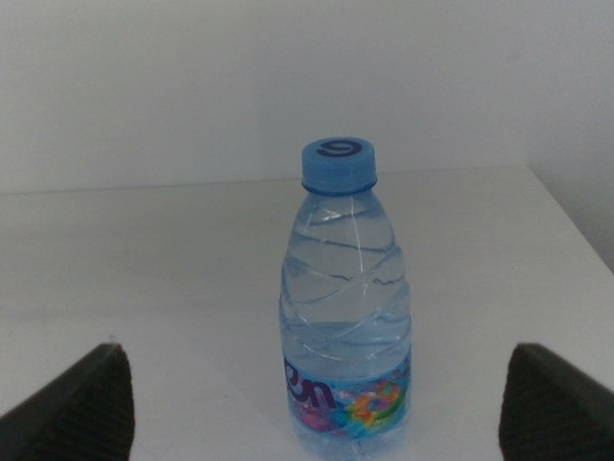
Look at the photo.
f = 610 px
Input: What up/down adjustment of the end effector, in its own frame, centers it on the blue cap at column 337, row 157?
Output: Up 11 mm.
Input: How far are the fingers' ends from the bottle at column 344, row 295?
Output: About 150 mm.
Input: lateral delta fingertips to the blue cap at column 337, row 157
Output: Right 14 mm.
Input: Estimate depth: the blue cap at column 337, row 157.
Output: About 249 mm.
